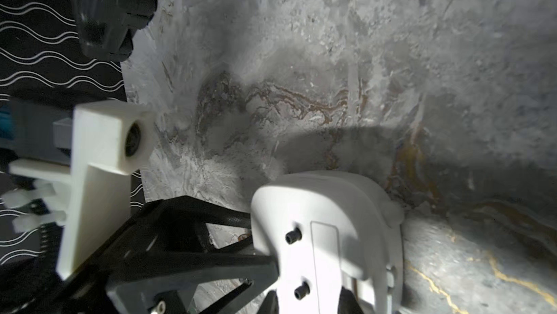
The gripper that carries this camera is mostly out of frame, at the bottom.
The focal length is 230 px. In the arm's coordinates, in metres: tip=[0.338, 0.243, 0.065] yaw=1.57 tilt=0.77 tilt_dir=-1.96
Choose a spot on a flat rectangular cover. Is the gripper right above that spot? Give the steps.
Flat rectangular cover: at (324, 257)
Spot straight below the gripper: (336, 283)
Offset right in the image ≈ -0.007 m
Offset up in the image ≈ 0.010 m
Image right, in the arm's axes = (cos(yaw), sin(yaw)) = (cos(1.57), sin(1.57)) = (0.001, 1.000)
Image up, in the arm's axes = (-sin(yaw), cos(yaw)) = (-1.000, 0.001)
Move = offset right * image right + offset up * image up = -0.007 * (0.001, 1.000) + 0.010 * (-1.000, 0.001) = (-0.010, -0.007) m
Target = tip + move = (0.338, 0.243) + (-0.010, -0.007) = (0.328, 0.236) m
Distance to move = sqrt((-0.010)^2 + (-0.007)^2) = 0.012 m
Lined up (within 0.02 m)? 0.012 < 0.02, so yes
